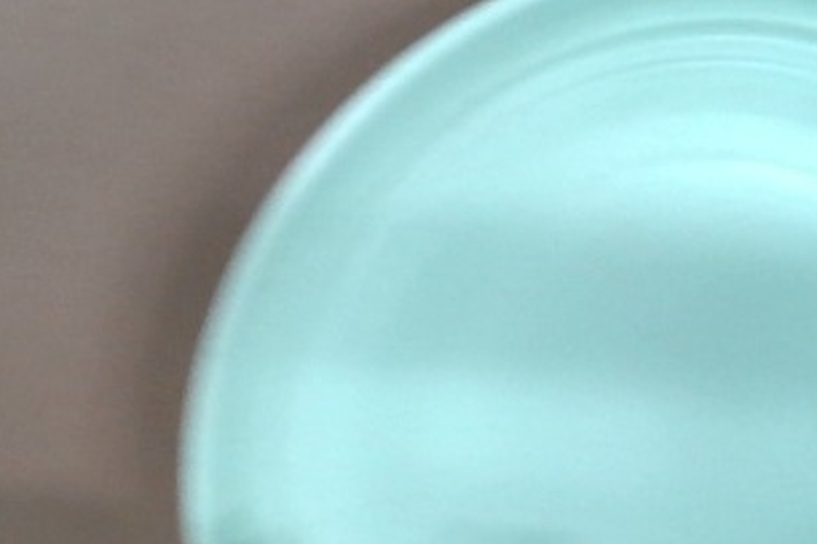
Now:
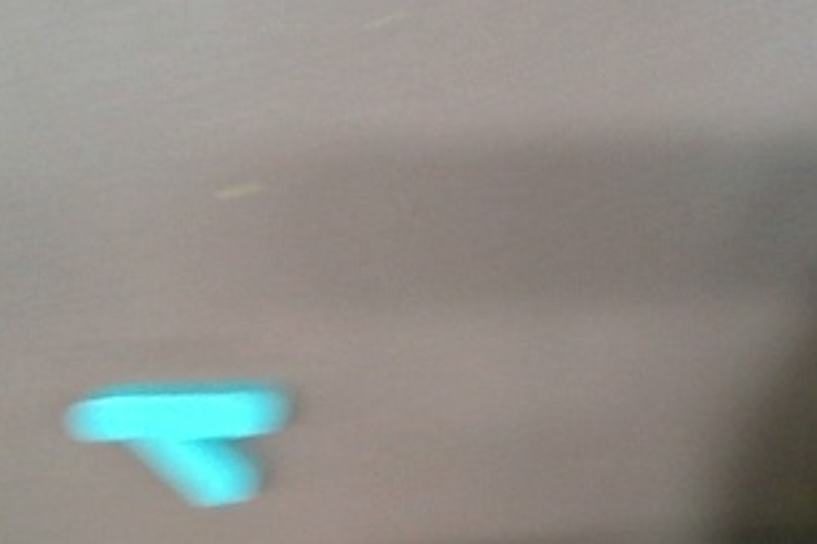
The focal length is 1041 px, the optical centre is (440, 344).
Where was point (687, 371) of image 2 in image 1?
[114, 156]
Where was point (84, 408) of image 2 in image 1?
out of view
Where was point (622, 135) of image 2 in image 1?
out of view
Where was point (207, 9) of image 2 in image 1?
out of view
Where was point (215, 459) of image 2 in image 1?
out of view
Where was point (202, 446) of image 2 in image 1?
out of view
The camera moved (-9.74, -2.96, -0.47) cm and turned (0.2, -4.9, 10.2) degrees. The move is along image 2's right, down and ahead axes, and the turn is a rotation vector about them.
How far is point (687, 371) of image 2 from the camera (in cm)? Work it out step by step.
In image 1: (114, 156)
Lens distortion: small
Corrected for the turn = (114, 156) rotated by (-0.2, 4.9, -10.2) degrees = (182, 216)
Disparity in x = 182 - 687 = -505 px
Pixels from centre = 182 - 440 = -258 px
Depth = (focal length × move right - pixels from centre × move ahead) / disparity = (1041 × (-9.74) - (-258) × (-0.47)) / (-505) = (-10139.34 - 121.26) / (-505) = -10260.6 / (-505) = 20.3 cm
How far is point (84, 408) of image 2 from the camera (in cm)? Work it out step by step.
In image 1: out of view, so can't triangulate
Estimated depth ≈ 19.1 cm
